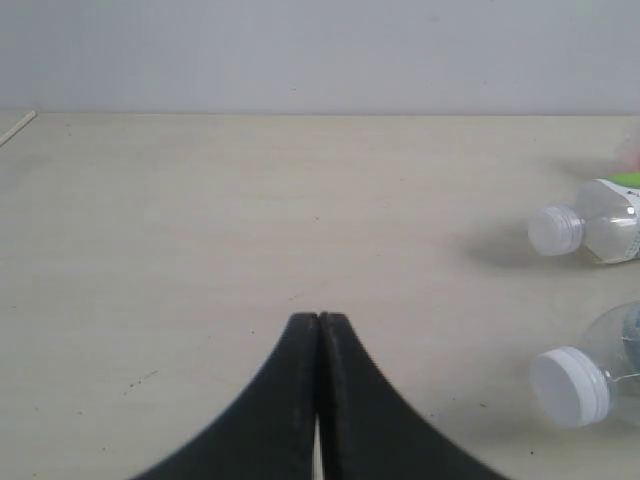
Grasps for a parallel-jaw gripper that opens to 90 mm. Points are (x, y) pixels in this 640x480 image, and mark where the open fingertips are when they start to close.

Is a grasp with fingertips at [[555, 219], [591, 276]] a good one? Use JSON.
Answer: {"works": true}

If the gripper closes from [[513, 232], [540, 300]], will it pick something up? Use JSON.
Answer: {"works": false, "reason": "slips"}

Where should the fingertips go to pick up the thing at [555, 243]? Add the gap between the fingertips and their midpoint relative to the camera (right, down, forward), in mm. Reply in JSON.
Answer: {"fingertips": [[518, 217], [591, 274]], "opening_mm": 81, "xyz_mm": [193, 21, 409]}

